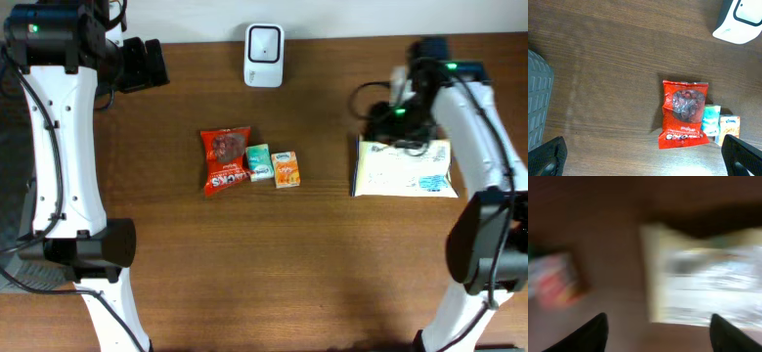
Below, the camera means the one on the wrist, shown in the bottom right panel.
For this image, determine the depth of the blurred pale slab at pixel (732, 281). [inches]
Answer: About 7.4 inches
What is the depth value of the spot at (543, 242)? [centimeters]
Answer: About 26.1 centimeters
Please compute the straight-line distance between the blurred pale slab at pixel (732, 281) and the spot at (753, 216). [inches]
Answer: About 3.1 inches
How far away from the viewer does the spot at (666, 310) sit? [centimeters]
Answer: About 22.9 centimeters
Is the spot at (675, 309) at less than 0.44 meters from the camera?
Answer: Yes
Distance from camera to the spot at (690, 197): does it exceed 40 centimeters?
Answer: No
